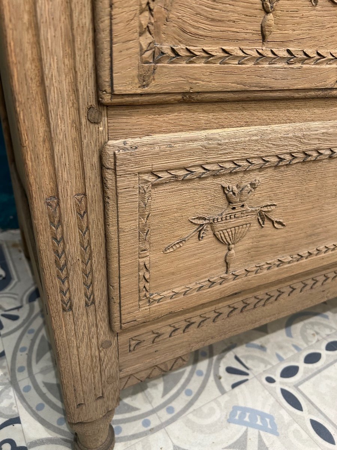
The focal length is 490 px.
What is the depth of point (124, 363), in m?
0.698
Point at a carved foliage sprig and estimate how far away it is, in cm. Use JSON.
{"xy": [229, 216], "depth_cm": 63.4}
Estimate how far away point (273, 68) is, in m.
0.550
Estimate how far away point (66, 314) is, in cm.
60.5
